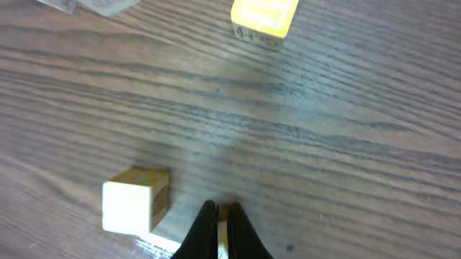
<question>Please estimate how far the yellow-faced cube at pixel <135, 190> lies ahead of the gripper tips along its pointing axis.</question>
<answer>3.7 centimeters</answer>
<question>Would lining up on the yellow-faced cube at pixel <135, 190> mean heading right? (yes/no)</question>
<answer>no</answer>
